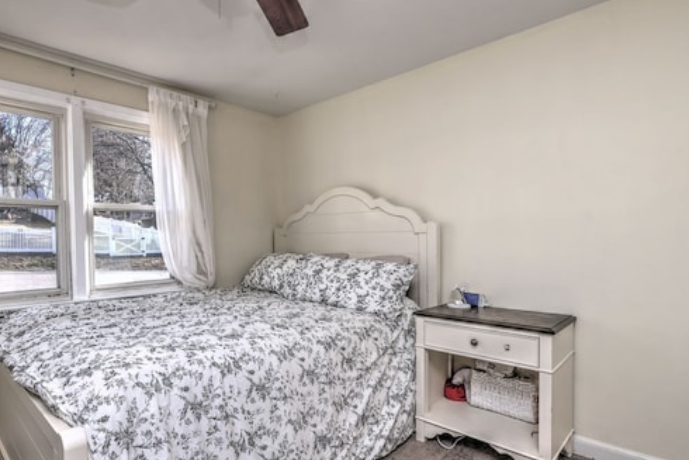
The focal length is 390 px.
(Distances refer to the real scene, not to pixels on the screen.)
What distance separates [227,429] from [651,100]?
2346 millimetres

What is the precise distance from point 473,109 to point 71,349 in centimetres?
244

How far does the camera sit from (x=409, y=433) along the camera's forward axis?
7.19 feet

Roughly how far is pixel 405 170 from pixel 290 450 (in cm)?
193

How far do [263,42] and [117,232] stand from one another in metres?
1.62

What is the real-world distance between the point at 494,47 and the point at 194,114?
6.90 feet

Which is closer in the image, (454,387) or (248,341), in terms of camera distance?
(248,341)

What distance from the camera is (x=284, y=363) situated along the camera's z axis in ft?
5.15

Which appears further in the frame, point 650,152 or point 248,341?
point 650,152

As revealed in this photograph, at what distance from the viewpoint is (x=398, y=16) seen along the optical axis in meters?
2.08

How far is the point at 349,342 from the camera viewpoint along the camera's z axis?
6.27 feet

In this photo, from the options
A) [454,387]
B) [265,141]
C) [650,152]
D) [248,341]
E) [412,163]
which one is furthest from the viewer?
[265,141]

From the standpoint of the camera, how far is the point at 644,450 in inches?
75.8

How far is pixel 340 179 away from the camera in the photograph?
318 centimetres

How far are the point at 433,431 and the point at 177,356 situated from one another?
151 cm

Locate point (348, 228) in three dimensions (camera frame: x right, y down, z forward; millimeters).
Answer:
(14, -5, 2993)

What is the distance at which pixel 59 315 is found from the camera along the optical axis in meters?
1.92

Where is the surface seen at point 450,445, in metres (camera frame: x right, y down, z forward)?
(0.57, 1.17, 2.12)

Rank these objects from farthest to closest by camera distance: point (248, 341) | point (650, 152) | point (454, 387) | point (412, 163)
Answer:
point (412, 163) → point (454, 387) → point (650, 152) → point (248, 341)

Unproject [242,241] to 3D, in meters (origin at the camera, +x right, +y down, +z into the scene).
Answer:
(-0.90, 0.10, 3.32)

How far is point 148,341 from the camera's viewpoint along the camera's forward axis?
1.45 meters

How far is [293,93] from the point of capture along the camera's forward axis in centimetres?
307
